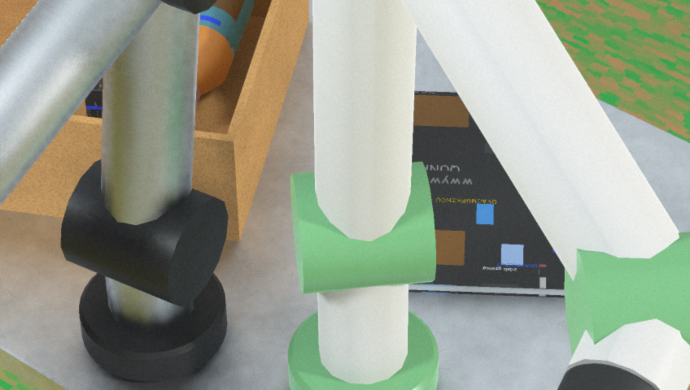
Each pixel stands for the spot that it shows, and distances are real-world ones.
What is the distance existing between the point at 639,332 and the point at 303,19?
87.9 centimetres

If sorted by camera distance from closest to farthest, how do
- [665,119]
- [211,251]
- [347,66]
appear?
[347,66]
[211,251]
[665,119]

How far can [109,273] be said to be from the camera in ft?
6.158

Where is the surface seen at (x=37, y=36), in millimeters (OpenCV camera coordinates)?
(-220, -113, 1682)

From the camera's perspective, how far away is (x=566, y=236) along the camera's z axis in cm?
144.6

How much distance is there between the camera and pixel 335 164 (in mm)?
1706

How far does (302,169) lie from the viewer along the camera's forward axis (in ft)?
6.928

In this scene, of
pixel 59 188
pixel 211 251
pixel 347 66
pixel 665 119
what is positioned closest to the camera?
pixel 347 66

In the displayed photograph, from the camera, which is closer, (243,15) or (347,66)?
(347,66)

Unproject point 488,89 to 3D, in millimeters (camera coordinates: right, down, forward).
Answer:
(88, -65, 1451)

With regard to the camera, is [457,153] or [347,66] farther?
[457,153]

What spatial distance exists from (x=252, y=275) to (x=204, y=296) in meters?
0.076

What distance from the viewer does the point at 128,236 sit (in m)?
1.848

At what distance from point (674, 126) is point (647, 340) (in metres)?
2.055

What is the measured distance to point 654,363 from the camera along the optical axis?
1401 millimetres

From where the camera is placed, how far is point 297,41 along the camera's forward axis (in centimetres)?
220.6

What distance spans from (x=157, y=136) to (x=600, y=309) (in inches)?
19.64

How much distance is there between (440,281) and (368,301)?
19.2 cm

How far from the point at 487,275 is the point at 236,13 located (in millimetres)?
351

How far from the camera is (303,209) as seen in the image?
1765mm

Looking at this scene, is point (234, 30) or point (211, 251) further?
point (234, 30)

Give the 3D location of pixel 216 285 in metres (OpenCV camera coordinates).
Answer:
(-0.108, 0.076, 1.964)

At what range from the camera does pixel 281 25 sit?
2116 millimetres
